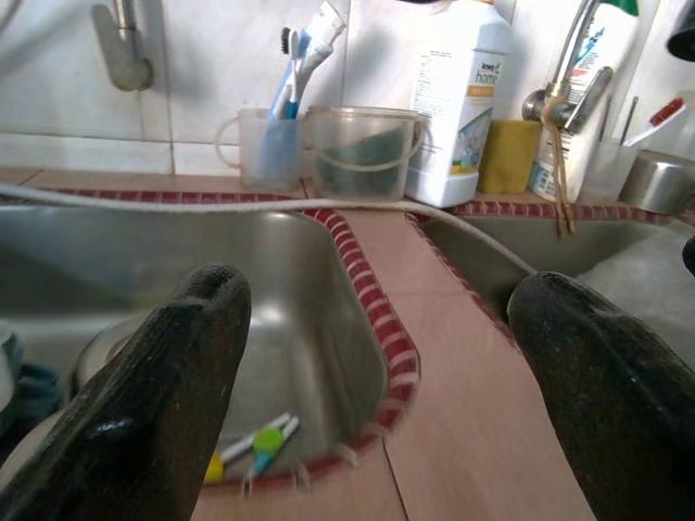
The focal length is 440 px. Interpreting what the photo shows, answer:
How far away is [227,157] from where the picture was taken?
489 mm

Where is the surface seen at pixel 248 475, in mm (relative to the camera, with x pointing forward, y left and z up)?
(167, 39, -85)

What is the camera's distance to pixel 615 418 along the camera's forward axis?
0.066 meters

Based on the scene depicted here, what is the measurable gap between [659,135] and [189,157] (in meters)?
0.583

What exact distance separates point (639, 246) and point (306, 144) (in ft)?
1.343

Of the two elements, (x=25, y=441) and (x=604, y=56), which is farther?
(x=604, y=56)

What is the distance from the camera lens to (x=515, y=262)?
1.706ft

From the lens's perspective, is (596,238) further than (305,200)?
Yes

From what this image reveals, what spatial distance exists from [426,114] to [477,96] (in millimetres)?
53

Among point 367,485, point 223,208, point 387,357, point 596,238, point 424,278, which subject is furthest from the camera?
point 596,238

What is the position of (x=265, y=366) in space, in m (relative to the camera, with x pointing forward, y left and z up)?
(0.443, 0.086, -0.112)

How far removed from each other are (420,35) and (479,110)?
101 millimetres

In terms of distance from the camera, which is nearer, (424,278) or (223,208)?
(424,278)

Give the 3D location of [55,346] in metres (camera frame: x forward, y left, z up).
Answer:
(0.415, 0.282, -0.087)

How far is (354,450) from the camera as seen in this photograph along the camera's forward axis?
183 millimetres

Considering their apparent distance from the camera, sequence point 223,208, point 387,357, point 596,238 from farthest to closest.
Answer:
point 596,238 > point 223,208 > point 387,357

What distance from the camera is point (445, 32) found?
1.359 ft

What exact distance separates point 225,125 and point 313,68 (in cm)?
12.7

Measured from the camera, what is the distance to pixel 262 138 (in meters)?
0.433

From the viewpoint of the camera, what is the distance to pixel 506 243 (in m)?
0.521

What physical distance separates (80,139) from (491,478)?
1.593ft

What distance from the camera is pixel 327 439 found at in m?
0.360

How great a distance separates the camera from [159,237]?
1.398 ft
